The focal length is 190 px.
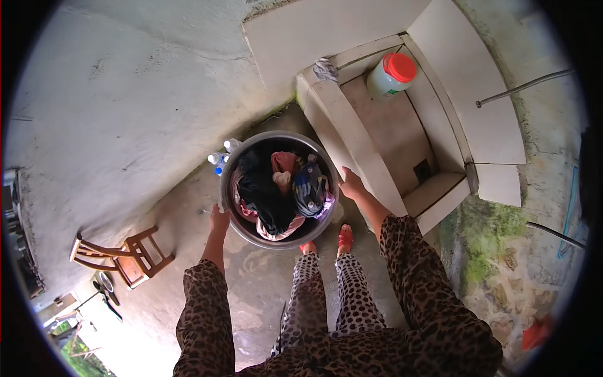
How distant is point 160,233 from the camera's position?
106.3 centimetres

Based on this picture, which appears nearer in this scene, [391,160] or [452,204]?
[452,204]

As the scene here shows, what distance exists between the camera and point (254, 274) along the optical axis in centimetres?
111.1

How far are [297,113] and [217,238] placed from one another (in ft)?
2.79

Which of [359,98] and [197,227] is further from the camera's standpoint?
[197,227]

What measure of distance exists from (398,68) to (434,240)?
4.154 feet

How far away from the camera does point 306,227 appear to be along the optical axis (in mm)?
713

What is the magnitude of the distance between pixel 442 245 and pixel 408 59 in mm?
1434

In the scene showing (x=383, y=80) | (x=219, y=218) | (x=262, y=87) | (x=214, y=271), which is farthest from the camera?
(x=383, y=80)

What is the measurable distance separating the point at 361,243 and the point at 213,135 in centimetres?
107.3

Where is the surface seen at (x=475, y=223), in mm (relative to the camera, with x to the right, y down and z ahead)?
(1207, 316, 887)

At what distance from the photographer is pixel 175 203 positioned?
1104mm

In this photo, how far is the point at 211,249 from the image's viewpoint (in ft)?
1.42

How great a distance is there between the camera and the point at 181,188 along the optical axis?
1.08 meters

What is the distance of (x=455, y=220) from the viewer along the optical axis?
114.8 cm

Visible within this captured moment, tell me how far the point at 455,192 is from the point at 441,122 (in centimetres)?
36.8

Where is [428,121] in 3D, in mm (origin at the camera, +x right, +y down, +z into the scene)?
(690, -299, 842)

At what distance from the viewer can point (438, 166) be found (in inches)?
38.67

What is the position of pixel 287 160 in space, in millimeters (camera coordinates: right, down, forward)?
(-44, -58, 657)

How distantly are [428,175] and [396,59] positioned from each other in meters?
0.71

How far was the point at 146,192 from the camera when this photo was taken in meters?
0.82

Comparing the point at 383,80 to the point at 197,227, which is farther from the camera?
the point at 197,227

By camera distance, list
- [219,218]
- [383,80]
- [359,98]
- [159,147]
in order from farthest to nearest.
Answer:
1. [359,98]
2. [383,80]
3. [159,147]
4. [219,218]
